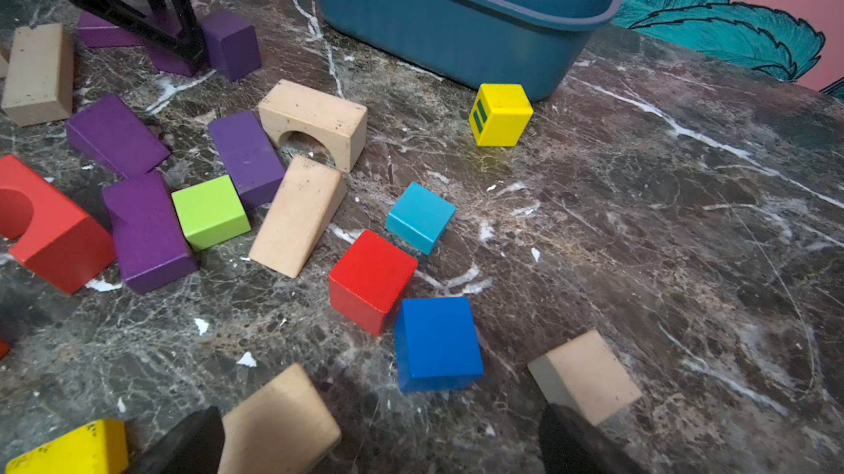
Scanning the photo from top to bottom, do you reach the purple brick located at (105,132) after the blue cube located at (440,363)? No
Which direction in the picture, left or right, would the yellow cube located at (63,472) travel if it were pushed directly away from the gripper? Left
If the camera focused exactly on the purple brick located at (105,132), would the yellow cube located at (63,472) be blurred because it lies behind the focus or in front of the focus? In front of the focus
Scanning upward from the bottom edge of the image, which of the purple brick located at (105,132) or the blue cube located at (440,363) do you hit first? The blue cube
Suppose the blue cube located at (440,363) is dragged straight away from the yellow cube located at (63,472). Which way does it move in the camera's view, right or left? Right
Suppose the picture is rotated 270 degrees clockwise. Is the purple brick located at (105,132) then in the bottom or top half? Bottom
